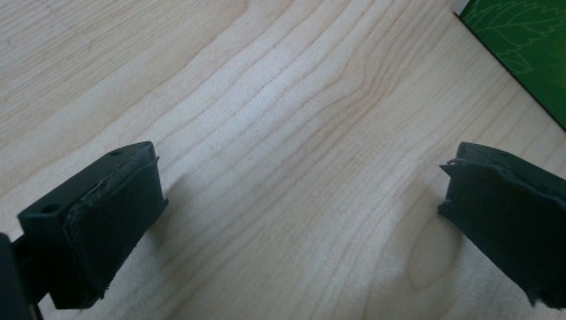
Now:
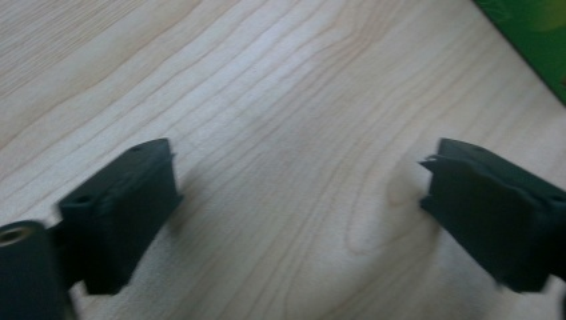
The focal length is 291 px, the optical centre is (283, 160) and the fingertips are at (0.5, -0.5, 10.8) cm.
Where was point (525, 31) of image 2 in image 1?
[548, 84]
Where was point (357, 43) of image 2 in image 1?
[366, 97]
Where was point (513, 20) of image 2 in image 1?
[534, 73]
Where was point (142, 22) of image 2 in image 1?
[135, 75]
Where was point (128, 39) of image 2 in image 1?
[120, 94]
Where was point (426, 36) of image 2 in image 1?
[441, 89]
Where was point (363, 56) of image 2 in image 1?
[374, 112]
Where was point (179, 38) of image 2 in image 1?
[174, 92]
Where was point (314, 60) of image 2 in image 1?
[321, 117]
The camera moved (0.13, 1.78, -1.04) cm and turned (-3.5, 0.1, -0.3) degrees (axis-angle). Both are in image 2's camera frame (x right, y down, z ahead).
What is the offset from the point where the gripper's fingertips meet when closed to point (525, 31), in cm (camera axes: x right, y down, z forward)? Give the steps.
In image 1: (548, 84)
Lens distortion: small
With the camera's turn undone = (548, 84) rotated by (3.5, -0.1, 0.3) degrees = (552, 66)
Shift in y = 66 - 31 = 35 px
Pixels from centre = 66 - 160 = -94 px
Depth = (focal length * move down - pixels from centre * move ahead) / shift = (291 * 1.78 - (-94) * (-1.04)) / 35 = (517.98 - 97.76) / 35 = 420.22 / 35 = 12.0 cm
Right of the camera = (x - centre x) * depth / focal length = (525 - 283) * 12.0 / 291 = 10.0 cm
Down from the camera = (y - centre y) * depth / focal length = (31 - 160) * 12.0 / 291 = -5.3 cm
Offset = (right, down, depth) - fingertips = (10.0, -5.3, 12.0) - (0.5, -0.5, 10.8) = (9.5, -4.8, 1.2) cm
Between the fingers? no
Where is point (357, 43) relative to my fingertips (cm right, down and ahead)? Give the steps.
In image 1: (366, 97)
Lens distortion: small
With the camera's turn undone = (366, 97) rotated by (3.5, -0.1, 0.3) degrees = (367, 79)
Shift in y = 79 - 43 = 36 px
Pixels from centre = 79 - 160 = -81 px
Depth = (focal length * move down - pixels from centre * move ahead) / shift = (291 * 1.78 - (-81) * (-1.04)) / 36 = (517.98 - 84.24) / 36 = 433.74 / 36 = 12.0 cm
Right of the camera = (x - centre x) * depth / focal length = (357 - 283) * 12.0 / 291 = 3.1 cm
Down from the camera = (y - centre y) * depth / focal length = (43 - 160) * 12.0 / 291 = -4.8 cm
Offset = (right, down, depth) - fingertips = (3.1, -4.8, 12.0) - (0.5, -0.5, 10.8) = (2.6, -4.3, 1.2) cm
Between the fingers? no
